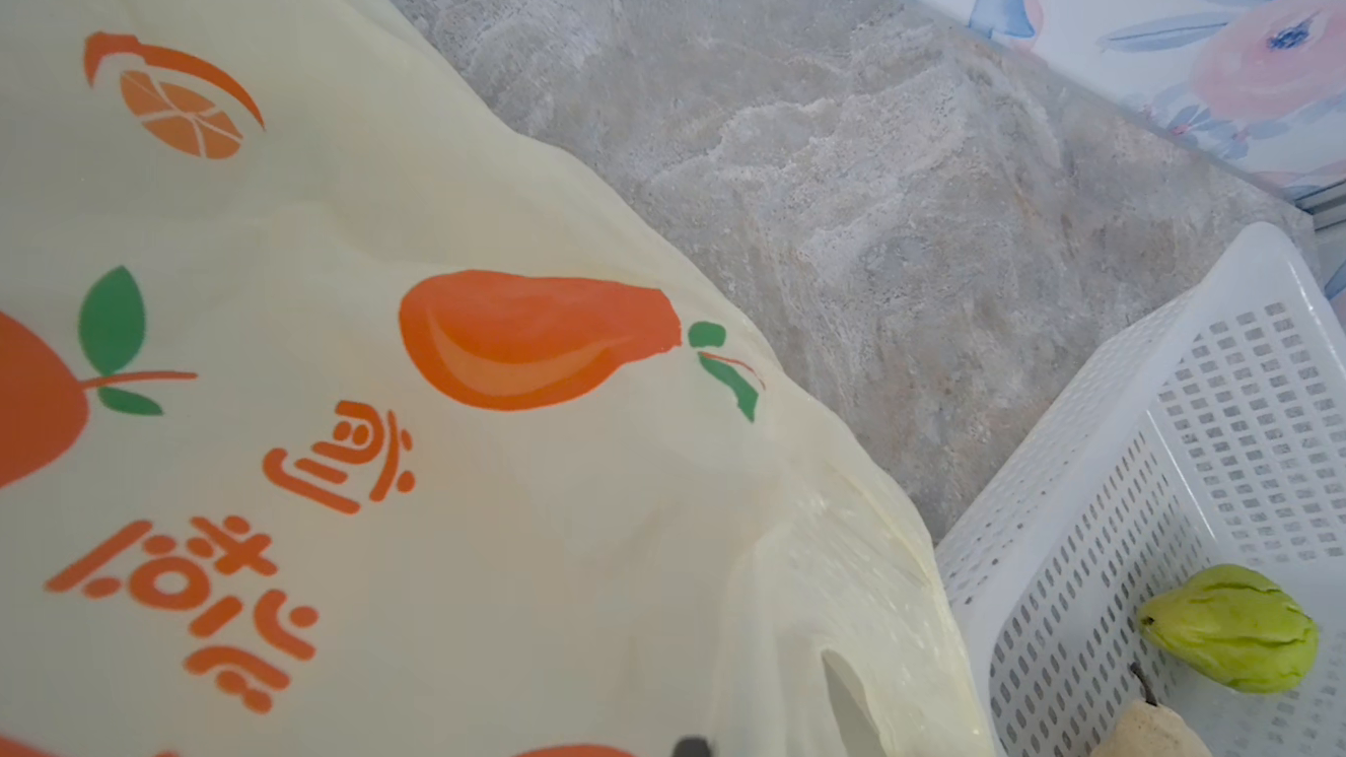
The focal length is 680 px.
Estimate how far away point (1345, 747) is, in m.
0.372
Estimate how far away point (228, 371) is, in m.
0.213
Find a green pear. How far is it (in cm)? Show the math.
Location: (1229, 624)
Edge pixels: (1203, 674), (1265, 576)
Apparent span = √((1265 − 1203)² + (674 − 576)²) = 116 px
Actual span ≈ 6.6 cm
Depth = focal length × actual span / apparent span = 680 × 6.6 / 116 = 38.7 cm
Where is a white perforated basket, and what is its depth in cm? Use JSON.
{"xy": [1209, 451], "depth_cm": 45.6}
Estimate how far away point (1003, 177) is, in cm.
43.2
